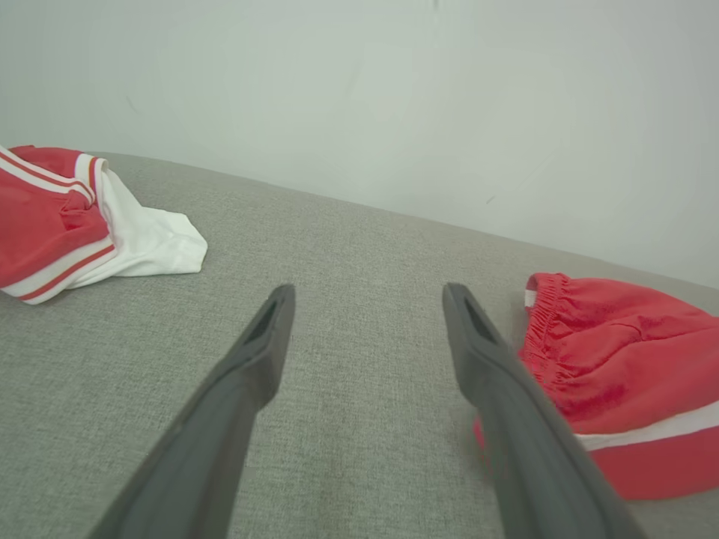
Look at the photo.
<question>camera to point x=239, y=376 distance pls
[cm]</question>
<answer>That's 7.7 cm.</answer>
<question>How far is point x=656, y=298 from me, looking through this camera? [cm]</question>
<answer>Its depth is about 28.5 cm.</answer>
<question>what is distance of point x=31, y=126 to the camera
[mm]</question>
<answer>About 578 mm from the camera.</answer>
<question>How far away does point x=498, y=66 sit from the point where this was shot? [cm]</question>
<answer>Close to 53.8 cm.</answer>
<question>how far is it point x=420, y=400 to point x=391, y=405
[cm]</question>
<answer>Around 2.0 cm.</answer>
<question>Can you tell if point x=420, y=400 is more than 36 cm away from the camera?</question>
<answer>No.</answer>
